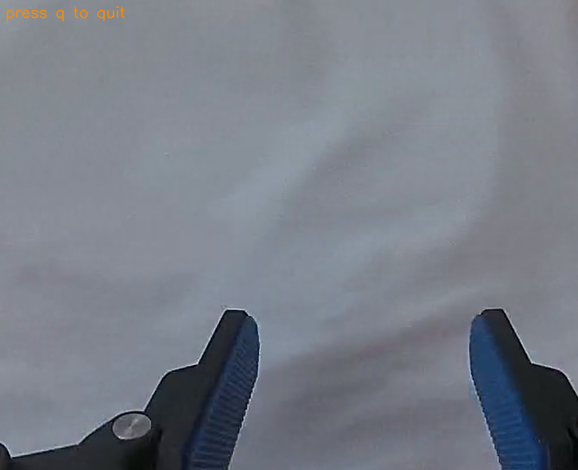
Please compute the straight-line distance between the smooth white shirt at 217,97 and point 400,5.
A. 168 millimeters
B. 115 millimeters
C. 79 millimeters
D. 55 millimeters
B
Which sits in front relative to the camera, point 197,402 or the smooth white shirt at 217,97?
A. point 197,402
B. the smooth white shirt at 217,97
A
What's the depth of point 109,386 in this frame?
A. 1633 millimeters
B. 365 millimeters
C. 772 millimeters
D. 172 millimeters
D
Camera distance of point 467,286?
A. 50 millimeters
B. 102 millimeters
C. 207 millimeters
C
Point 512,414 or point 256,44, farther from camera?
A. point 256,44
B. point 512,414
A
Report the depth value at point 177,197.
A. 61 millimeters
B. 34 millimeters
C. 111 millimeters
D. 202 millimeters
D
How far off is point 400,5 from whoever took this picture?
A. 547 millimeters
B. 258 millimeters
B
